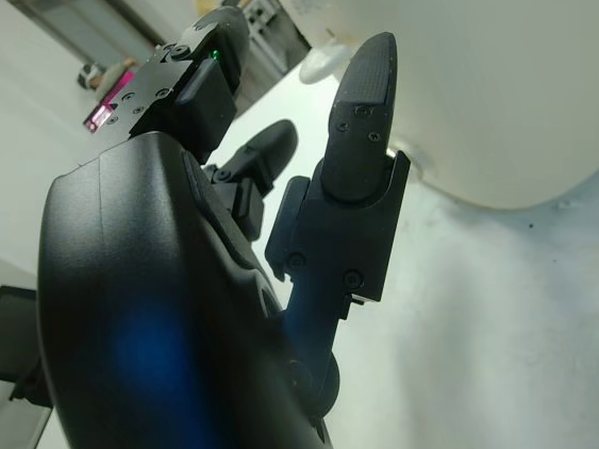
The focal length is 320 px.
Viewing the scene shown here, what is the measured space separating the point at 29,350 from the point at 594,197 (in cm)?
161.7

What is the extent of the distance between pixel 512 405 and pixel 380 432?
0.204ft

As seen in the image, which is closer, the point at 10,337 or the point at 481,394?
the point at 481,394

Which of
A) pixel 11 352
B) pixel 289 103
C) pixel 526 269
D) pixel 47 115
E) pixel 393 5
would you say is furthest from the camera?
pixel 47 115

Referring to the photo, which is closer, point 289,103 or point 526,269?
point 526,269

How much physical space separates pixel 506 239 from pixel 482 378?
0.237 ft

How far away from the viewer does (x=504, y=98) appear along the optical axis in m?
0.134

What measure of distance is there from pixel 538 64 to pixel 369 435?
18.4cm

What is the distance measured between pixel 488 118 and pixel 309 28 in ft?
0.309

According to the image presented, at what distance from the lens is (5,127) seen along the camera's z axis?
73.70 inches

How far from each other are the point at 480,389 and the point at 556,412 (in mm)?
28

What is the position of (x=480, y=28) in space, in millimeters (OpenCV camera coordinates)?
(67, -73, 119)

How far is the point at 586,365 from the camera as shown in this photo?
12.7 centimetres

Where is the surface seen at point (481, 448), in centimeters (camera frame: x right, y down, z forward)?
(7.4, 9.2, 13.4)

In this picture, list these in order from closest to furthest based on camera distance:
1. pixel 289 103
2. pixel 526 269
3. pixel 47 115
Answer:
pixel 526 269 < pixel 289 103 < pixel 47 115

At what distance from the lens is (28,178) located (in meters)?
1.899

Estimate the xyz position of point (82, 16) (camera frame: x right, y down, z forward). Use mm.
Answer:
(-1952, -1873, 2671)

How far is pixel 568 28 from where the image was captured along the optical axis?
120mm

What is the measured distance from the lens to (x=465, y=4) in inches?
4.50

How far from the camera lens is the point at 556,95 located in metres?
0.134

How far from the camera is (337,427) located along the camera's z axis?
0.179 metres

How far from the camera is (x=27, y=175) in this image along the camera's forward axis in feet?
6.232

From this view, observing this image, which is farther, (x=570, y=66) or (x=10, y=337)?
(x=10, y=337)
